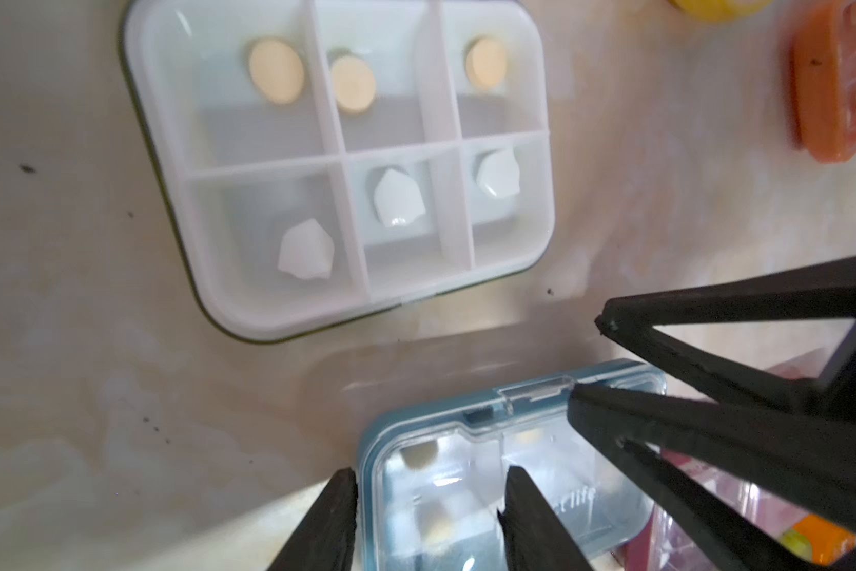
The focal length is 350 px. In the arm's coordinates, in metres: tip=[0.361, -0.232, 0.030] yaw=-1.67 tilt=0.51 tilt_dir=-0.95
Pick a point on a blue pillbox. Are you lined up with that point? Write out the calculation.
Blue pillbox: at (462, 507)
Going straight down, the gripper lands at: (411, 476)
Offset right in the picture ~ 0.017 m
Offset up in the picture ~ -0.014 m
Picture right, in the arm's axes = (cos(yaw), sin(yaw)) = (cos(-1.67), sin(-1.67)) = (-0.099, -0.995)
Picture up, in the arm's axes = (-sin(yaw), cos(yaw)) = (0.995, -0.099)
Move = offset right * picture right + offset up * picture up = 0.017 * (-0.099, -0.995) + (-0.014) * (0.995, -0.099) = (-0.016, -0.016) m
Target = tip + move = (0.361, -0.232) + (-0.016, -0.016) = (0.345, -0.248) m
Length of the move = sqrt((-0.016)**2 + (-0.016)**2) = 0.023 m
Lined up (within 0.02 m)? 0.023 >= 0.02, so no
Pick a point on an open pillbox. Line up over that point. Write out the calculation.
Open pillbox: at (345, 159)
Going straight down, the gripper lands at: (411, 476)
Offset right in the picture ~ -0.019 m
Offset up in the picture ~ 0.082 m
Picture right, in the arm's axes = (cos(yaw), sin(yaw)) = (cos(-1.67), sin(-1.67)) = (-0.099, -0.995)
Picture up, in the arm's axes = (-sin(yaw), cos(yaw)) = (0.995, -0.099)
Move = offset right * picture right + offset up * picture up = -0.019 * (-0.099, -0.995) + 0.082 * (0.995, -0.099) = (0.083, 0.011) m
Target = tip + move = (0.361, -0.232) + (0.083, 0.011) = (0.444, -0.221) m
Length of the move = sqrt(0.083**2 + 0.011**2) = 0.084 m
Lined up already (within 0.02 m)? 0.084 >= 0.02, so no
